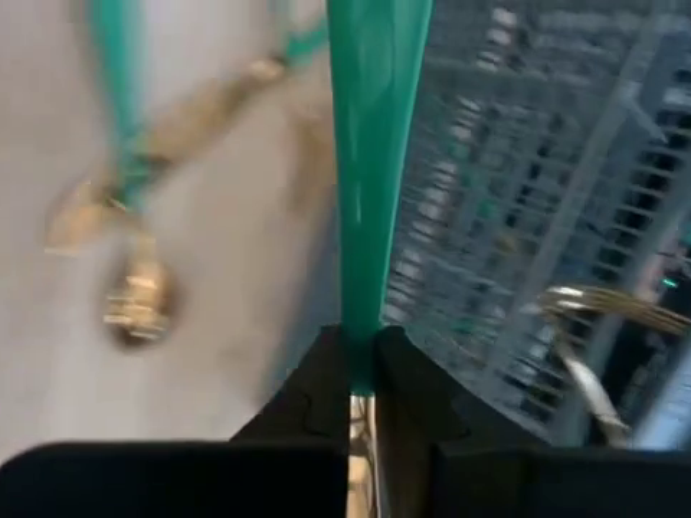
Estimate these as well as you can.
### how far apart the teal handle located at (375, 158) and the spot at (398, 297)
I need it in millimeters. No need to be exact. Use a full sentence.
The distance separating the teal handle located at (375, 158) and the spot at (398, 297) is roughly 184 millimetres.

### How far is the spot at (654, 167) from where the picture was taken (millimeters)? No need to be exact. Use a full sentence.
Seen from the camera, the spot at (654, 167) lies at a depth of 259 millimetres.

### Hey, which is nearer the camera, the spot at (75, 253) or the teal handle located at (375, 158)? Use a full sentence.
Of the teal handle located at (375, 158) and the spot at (75, 253), the one nearer the lens is the teal handle located at (375, 158).

